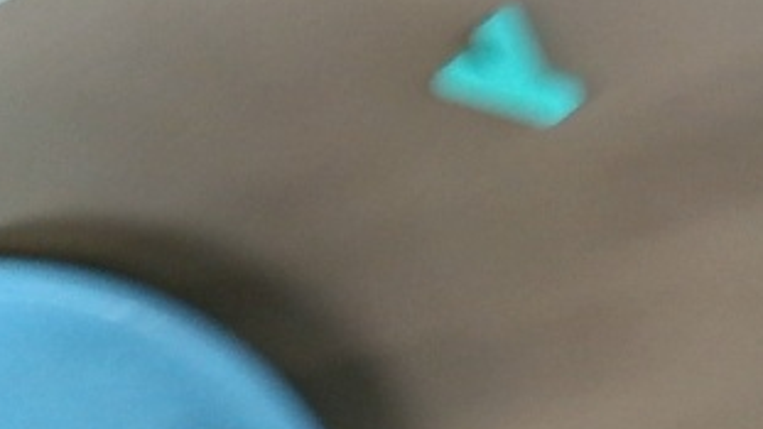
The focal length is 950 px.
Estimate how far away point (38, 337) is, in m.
0.274
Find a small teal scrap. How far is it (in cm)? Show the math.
Pixel: (506, 79)
Endpoints: (470, 42), (551, 123)
Size in pixels = sqrt((551 - 470)^2 + (123 - 42)^2) = 115 px
True size: about 3.1 cm
Distance from the camera = focal length * true size / size in pixels = 950 * 3.1 / 115 = 25.6 cm
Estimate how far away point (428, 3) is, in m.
0.248
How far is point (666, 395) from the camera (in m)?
0.280
